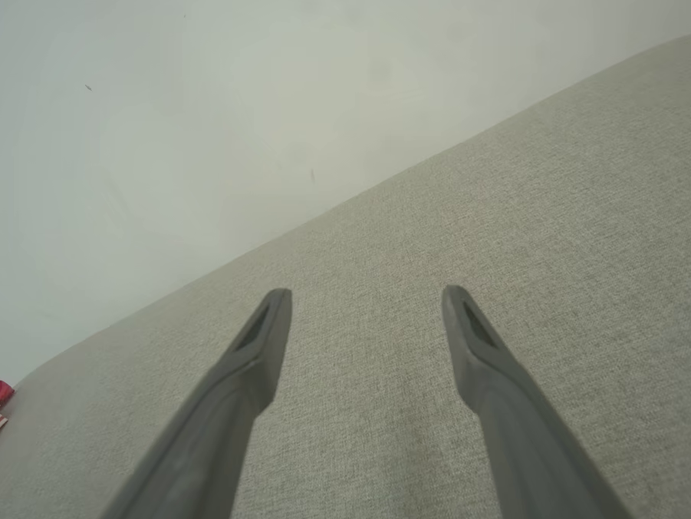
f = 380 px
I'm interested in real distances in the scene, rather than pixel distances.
**Question:** Let me check the distance from pixel (316, 443) to pixel (189, 117). Use a full sentence.
**Answer:** The direct distance between pixel (316, 443) and pixel (189, 117) works out to 50.2 cm.

**Question:** Next, the distance between pixel (172, 5) and pixel (341, 276). Use a full sentence.
**Answer:** A straight line from pixel (172, 5) to pixel (341, 276) would be 42.0 cm long.

**Question:** How far is pixel (212, 488) from me, looking through this camera? Use a full sentence.
**Answer:** From where the picture was taken, pixel (212, 488) is about 6.3 cm away.

**Question:** How far is pixel (189, 117) from me, looking through this camera? Tell me briefly.
**Answer:** Pixel (189, 117) sits 54.7 cm from the camera.

**Question:** What depth does the camera see pixel (275, 355) at? Tell me briefly.
**Answer:** Pixel (275, 355) has a depth from the camera of 9.3 cm.

